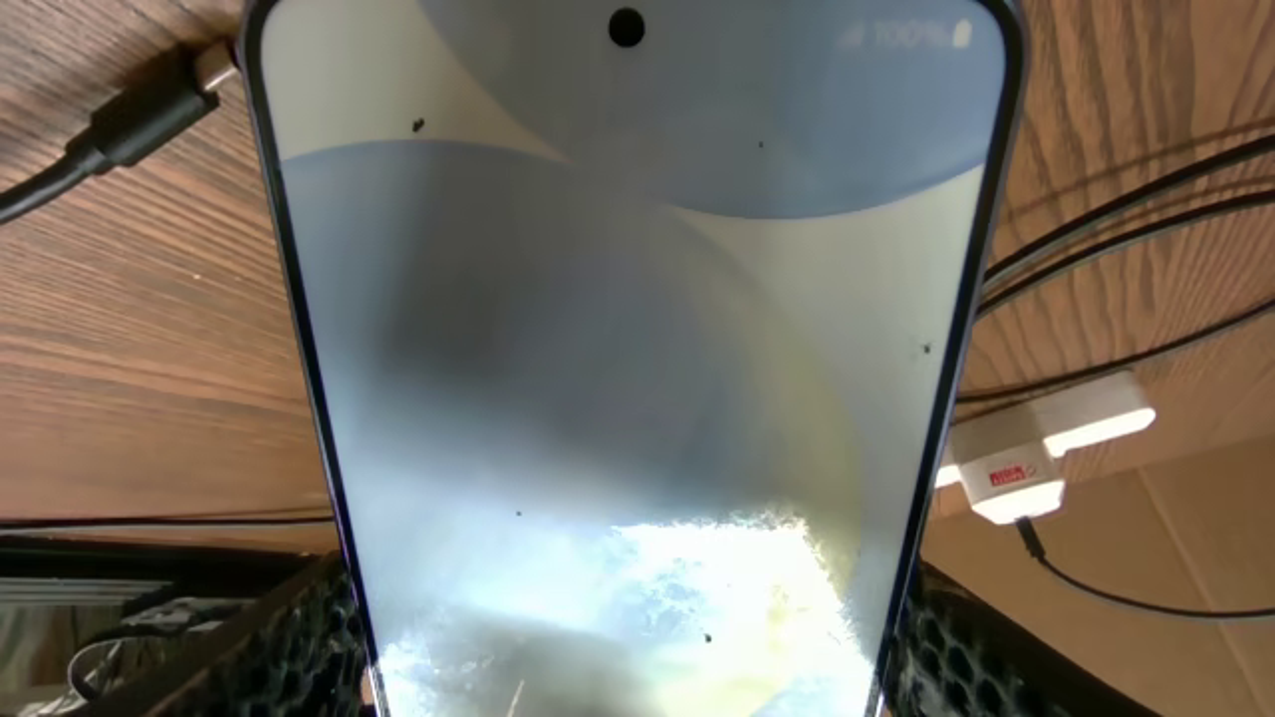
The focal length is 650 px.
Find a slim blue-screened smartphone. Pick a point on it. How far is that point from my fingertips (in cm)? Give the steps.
Where the fingertips would meet: at (632, 589), depth ≈ 9.5 cm
Slim blue-screened smartphone: at (638, 399), depth ≈ 7.2 cm
Forward = object depth - fingertip depth = 7.2 - 9.5 = -2.3 cm
Right of the fingertips ≈ 0.1 cm
Down from the fingertips ≈ -2.9 cm
Total distance = sqrt(forward^2 + right^2 + down^2) = sqrt((-2.3)^2 + 0.1^2 + (-2.9)^2) = 3.7 cm
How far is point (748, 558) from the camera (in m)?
0.079
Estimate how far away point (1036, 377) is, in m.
0.342
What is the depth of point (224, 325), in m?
0.180
